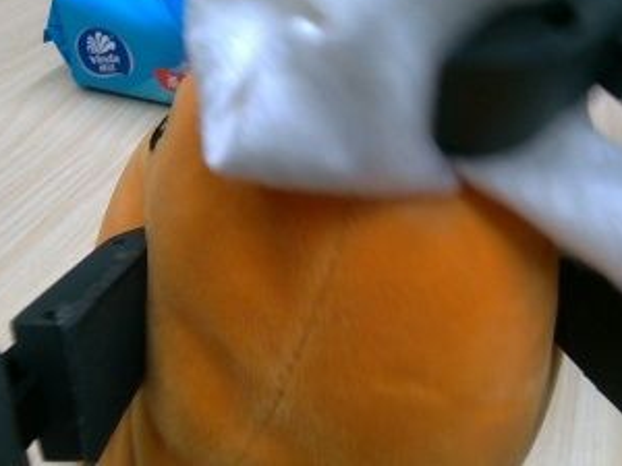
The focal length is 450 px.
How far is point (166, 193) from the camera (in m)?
0.072
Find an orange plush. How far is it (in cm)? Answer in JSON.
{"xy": [351, 313], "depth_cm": 5.9}
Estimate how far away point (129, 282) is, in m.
0.074
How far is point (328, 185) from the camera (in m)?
0.056
